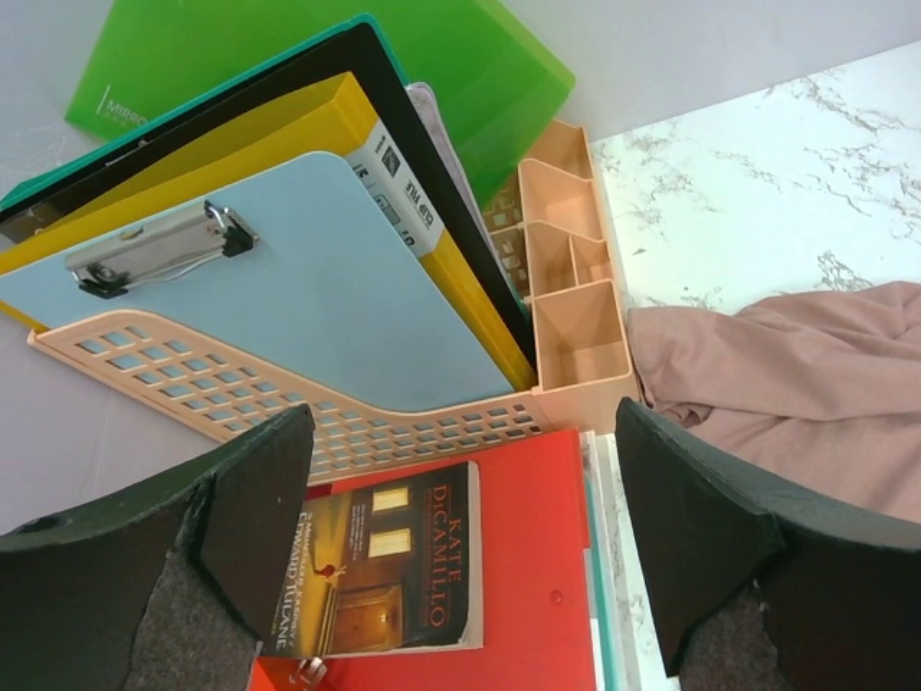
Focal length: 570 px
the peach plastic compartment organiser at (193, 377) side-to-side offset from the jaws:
177 millimeters left
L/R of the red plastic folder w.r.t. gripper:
right
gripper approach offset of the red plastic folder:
99 millimeters
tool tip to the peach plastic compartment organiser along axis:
137 millimeters
